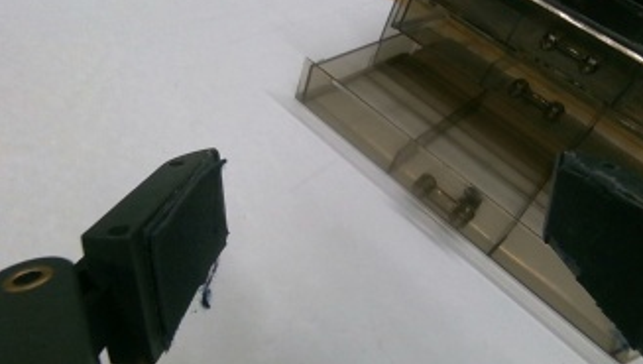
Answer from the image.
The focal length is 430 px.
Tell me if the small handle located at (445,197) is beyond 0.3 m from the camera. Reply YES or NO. NO
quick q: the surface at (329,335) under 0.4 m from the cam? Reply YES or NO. YES
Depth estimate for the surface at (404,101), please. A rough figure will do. approx. 0.30 m
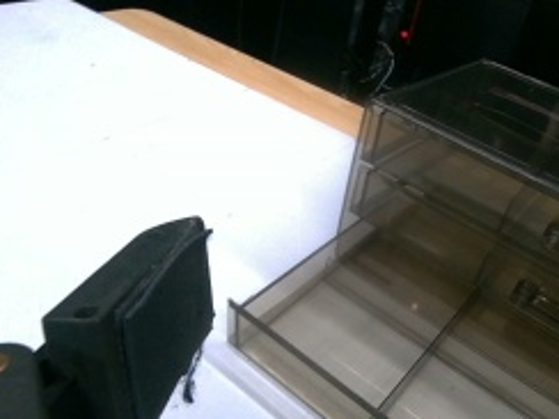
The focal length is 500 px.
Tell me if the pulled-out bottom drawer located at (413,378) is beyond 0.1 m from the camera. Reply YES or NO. YES
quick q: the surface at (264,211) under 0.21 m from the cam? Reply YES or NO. NO
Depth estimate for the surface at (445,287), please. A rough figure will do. approx. 0.28 m
